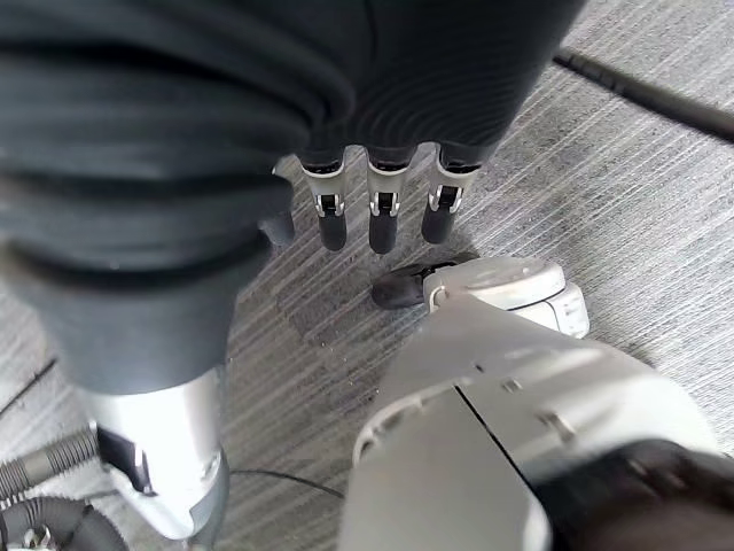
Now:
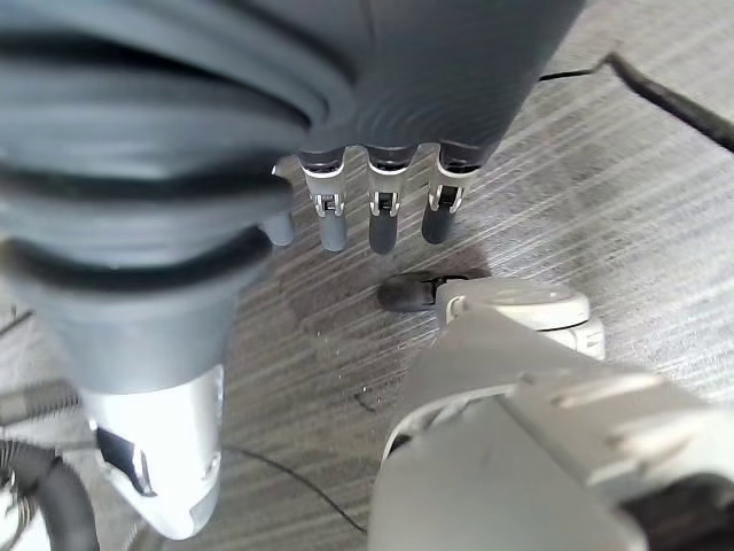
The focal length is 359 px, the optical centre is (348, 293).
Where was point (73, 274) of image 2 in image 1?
on the gripper
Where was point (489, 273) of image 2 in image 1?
[477, 255]
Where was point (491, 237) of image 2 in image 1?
[471, 218]
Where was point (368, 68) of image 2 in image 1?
on the gripper
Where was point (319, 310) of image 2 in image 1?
[319, 322]
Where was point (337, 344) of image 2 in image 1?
[343, 352]
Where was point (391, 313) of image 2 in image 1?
[389, 312]
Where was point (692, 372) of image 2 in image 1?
[701, 315]
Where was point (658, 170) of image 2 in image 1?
[624, 120]
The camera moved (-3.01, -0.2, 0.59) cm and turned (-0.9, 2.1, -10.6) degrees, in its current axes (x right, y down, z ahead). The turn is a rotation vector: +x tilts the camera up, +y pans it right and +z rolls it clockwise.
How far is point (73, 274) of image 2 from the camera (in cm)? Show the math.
Same point in image 1: it moves with the camera, so can't triangulate
Depth ~ 5.4 cm
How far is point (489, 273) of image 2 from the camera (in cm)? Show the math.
Same point in image 1: (477, 255)
Lens distortion: small
Corrected for the turn = (477, 255) rotated by (0.9, -2.1, 10.6) degrees = (468, 273)
Disparity in x = 468 - 489 = -21 px
Pixels from centre = 468 - 348 = 120 px
Depth = (focal length * move right - pixels from centre * move ahead) / disparity = (359 * (-3.01) - 120 * 0.59) / (-21) = (-1080.59 - 70.8) / (-21) = -1151.39 / (-21) = 54.8 cm
